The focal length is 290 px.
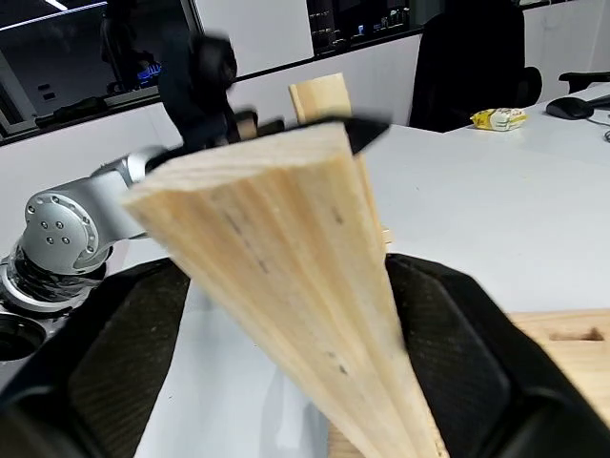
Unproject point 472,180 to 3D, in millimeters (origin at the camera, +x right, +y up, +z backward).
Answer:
(298, 110, -494)

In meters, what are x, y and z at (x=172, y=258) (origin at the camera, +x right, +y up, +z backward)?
(-0.031, -0.003, -0.073)

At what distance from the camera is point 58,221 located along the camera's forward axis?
22.2cm

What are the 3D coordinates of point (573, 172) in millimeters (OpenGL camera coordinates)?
(427, 113, -445)

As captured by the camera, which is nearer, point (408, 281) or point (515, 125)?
point (408, 281)

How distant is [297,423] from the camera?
0.747ft

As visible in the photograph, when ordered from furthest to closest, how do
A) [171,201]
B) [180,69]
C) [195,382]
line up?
[195,382] → [180,69] → [171,201]

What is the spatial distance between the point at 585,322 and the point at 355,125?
0.795 feet

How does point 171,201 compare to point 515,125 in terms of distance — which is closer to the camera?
point 171,201

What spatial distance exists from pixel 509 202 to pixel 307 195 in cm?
46.6

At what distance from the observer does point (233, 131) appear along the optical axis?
0.178 metres

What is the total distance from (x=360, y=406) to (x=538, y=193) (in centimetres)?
47.3

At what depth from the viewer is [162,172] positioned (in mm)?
74

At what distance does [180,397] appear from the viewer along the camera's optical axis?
270mm

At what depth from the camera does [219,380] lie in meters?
0.276

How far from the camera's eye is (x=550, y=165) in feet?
1.568

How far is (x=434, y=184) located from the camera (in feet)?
1.673

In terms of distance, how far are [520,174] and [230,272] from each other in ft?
1.872

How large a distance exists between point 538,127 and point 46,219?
857mm

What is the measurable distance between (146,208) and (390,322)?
68 millimetres

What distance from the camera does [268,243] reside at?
69 mm

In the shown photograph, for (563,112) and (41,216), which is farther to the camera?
(563,112)

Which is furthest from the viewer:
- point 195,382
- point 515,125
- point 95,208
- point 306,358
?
point 515,125
